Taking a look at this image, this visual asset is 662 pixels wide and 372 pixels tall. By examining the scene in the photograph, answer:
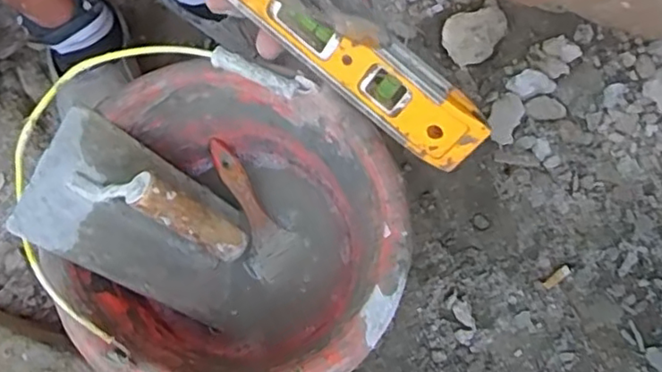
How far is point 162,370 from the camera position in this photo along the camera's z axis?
459 mm

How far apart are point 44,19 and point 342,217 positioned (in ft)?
1.17

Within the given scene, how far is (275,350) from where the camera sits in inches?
23.39

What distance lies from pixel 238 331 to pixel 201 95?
0.755ft

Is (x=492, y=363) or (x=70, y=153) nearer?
(x=70, y=153)

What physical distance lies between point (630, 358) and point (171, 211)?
0.51 metres

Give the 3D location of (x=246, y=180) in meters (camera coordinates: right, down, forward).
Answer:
(-0.085, -0.006, 0.621)

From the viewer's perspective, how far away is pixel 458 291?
0.68 m

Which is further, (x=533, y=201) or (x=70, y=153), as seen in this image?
(x=533, y=201)

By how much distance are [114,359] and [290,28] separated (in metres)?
0.28

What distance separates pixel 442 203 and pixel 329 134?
204 mm

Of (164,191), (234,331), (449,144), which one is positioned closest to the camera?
(449,144)

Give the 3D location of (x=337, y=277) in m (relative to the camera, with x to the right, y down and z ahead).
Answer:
(0.007, 0.091, 0.612)

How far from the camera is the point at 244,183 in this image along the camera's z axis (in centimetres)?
61.9

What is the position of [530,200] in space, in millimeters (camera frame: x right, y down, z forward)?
(226, 17, 698)

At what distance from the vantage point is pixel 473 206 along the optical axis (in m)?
0.69

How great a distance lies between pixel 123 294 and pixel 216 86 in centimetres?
20.3

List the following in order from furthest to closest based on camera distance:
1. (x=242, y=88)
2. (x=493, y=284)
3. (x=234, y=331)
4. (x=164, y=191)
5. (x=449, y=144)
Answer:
1. (x=493, y=284)
2. (x=234, y=331)
3. (x=242, y=88)
4. (x=164, y=191)
5. (x=449, y=144)

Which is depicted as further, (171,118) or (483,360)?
(483,360)

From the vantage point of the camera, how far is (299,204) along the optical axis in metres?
0.63

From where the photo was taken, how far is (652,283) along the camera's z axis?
68.2 cm

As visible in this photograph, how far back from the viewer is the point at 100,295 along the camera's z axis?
51.0 cm

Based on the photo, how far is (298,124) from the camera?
1.863ft
